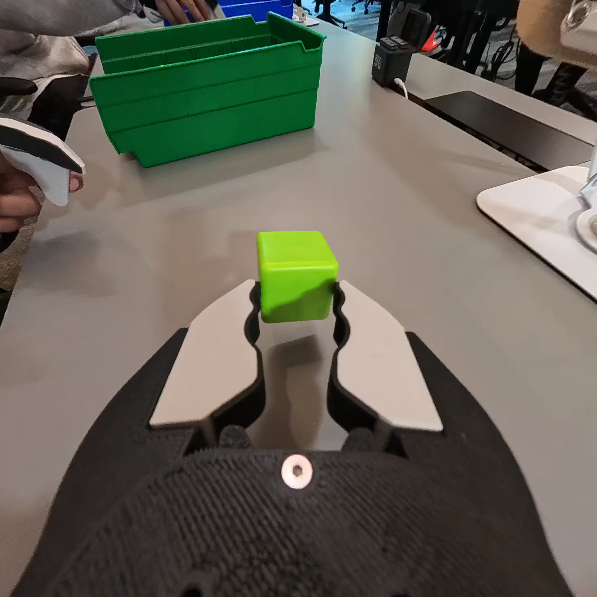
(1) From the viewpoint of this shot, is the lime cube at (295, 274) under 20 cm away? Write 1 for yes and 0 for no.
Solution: 1
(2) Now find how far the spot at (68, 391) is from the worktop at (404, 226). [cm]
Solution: Somewhere around 32.2 cm.
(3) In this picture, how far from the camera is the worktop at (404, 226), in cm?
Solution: Looks like 26.2 cm.
